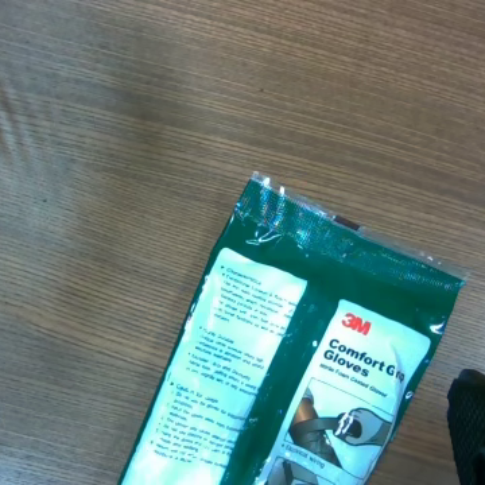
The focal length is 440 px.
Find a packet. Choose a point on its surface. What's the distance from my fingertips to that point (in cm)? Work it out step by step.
Where the fingertips would meet: at (218, 398), depth ≈ 9.5 cm
Packet: at (321, 310), depth ≈ 24.1 cm
Ahead = object depth - fingertip depth = 24.1 - 9.5 = 14.6 cm
Right of the fingertips ≈ 5.5 cm
Down from the fingertips ≈ 0.3 cm
Distance = √(ahead² + right² + down²) = √(14.6² + 5.5² + 0.3²) = 15.6 cm
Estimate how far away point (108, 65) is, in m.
0.257
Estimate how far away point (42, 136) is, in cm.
25.3
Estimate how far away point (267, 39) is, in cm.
26.2
